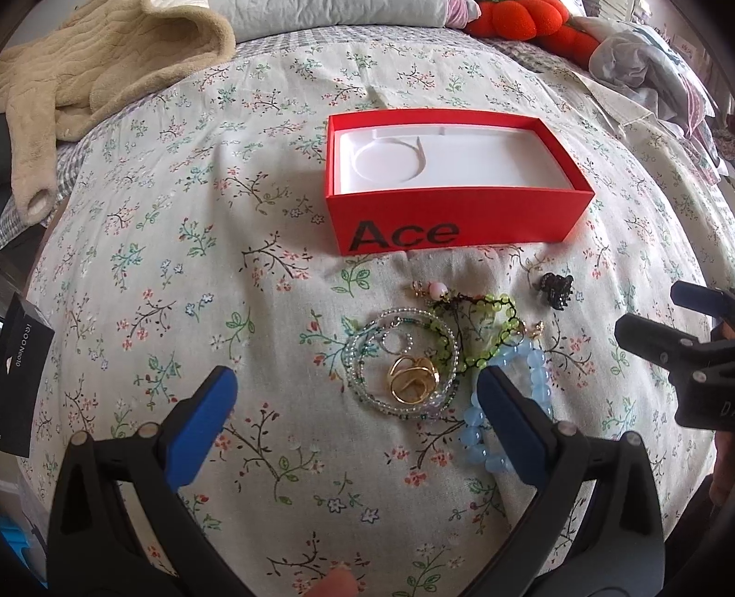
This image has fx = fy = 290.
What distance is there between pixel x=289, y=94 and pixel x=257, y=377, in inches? My estimate is 14.3 inches.
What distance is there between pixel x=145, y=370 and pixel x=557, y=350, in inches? My estimate is 10.9 inches.
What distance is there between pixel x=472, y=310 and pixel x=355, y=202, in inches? My estimate is 3.6 inches.
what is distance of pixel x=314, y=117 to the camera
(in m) I'd estimate 0.289 meters.
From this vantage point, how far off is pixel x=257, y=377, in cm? I'd estimate 15.7 centimeters.
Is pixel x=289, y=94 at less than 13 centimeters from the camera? No
